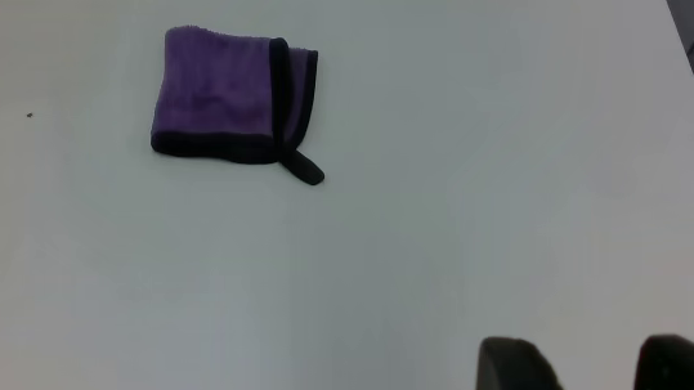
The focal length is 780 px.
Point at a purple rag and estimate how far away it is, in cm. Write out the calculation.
Location: (234, 102)
Opposite edges: (160, 92), (309, 113)
Size in the image = √((309 − 160)² + (113 − 92)²) = 150 px
Real size ≈ 11.2 cm
Distance = focal length × real size / size in the image = 780 × 11.2 / 150 = 58.2 cm
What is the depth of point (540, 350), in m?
0.497
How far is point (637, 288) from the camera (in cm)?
52.1
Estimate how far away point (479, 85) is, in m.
0.611
